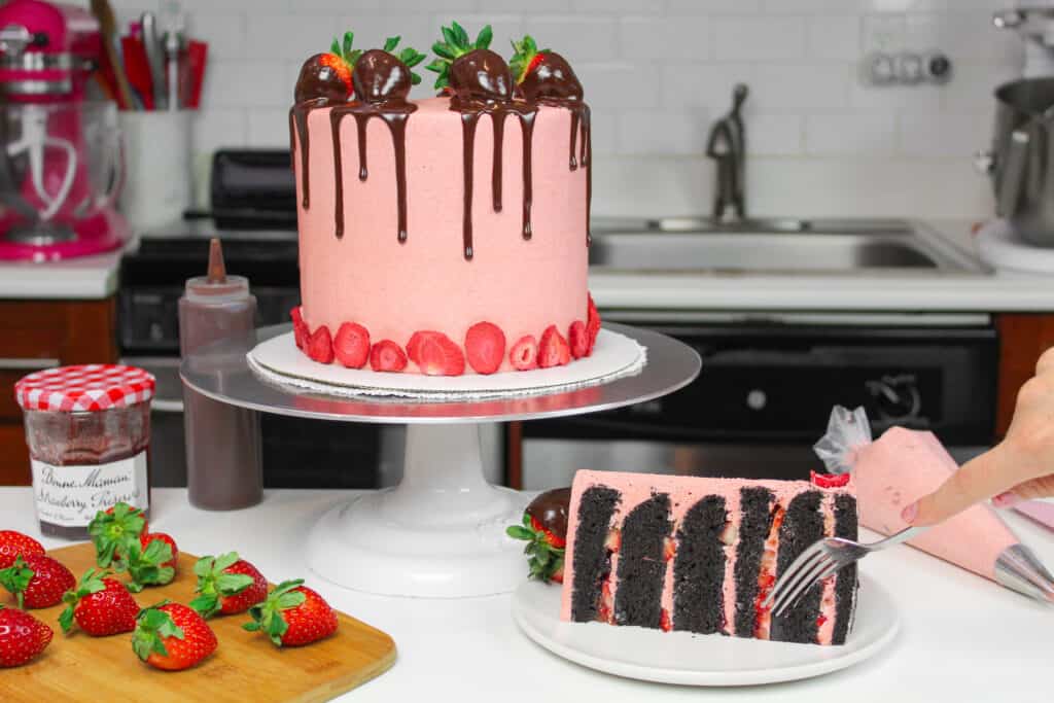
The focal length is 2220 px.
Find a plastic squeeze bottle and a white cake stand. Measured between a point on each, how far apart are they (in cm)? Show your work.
Plastic squeeze bottle: pixel (213, 419), depth: about 140.4 cm
White cake stand: pixel (437, 472), depth: about 132.5 cm
Offset in the image plane: about 14.8 cm
Depth offset = 140.4 - 132.5 = 7.9 cm
Distance = sqrt(offset in the image plane^2 + depth offset^2) = sqrt(14.8^2 + 7.9^2) = 16.8 cm
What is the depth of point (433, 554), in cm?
127.4
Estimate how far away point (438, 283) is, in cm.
133.4
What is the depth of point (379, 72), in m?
1.323
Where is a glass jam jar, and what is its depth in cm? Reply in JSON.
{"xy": [86, 442], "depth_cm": 131.7}
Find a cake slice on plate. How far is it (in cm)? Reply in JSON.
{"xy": [704, 554], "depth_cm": 117.8}
